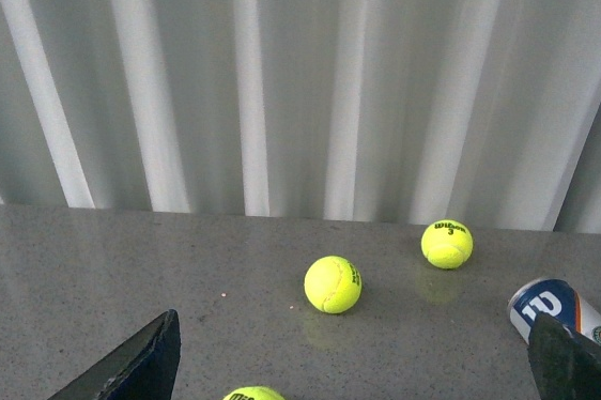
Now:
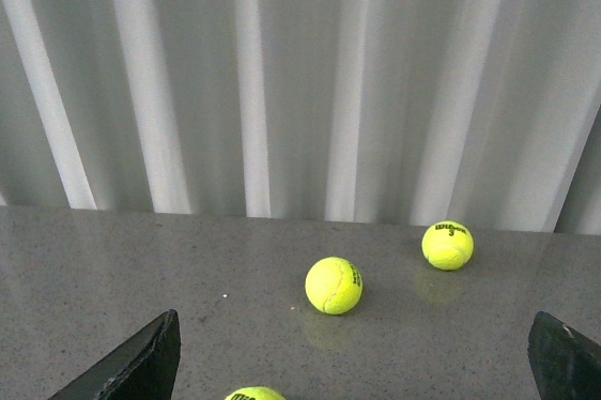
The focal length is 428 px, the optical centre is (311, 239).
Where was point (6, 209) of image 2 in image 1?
[4, 207]
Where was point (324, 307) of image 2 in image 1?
[323, 306]
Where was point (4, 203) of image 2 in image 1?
[2, 202]
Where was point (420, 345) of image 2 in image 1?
[420, 345]
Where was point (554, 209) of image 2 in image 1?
[554, 207]
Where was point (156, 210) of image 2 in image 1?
[155, 209]
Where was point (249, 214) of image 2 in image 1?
[248, 213]
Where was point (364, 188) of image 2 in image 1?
[363, 187]
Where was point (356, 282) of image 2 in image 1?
[355, 281]
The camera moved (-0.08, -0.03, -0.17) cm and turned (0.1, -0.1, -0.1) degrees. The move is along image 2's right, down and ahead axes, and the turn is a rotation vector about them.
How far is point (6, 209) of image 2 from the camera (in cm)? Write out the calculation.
Match in image 1: (4, 207)
Lens distortion: small
With the camera's turn undone = (4, 207) rotated by (-0.1, 0.1, 0.1) degrees = (5, 207)
Parallax in y = 207 − 209 = -2 px, too small to triangulate
Depth ≈ 69.2 cm
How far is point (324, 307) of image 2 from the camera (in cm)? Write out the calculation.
Match in image 1: (323, 306)
Lens distortion: small
With the camera's turn undone = (323, 306) rotated by (-0.1, 0.1, 0.1) degrees = (324, 307)
Parallax in x = 324 − 324 = 0 px, too small to triangulate
Depth ≈ 49.0 cm
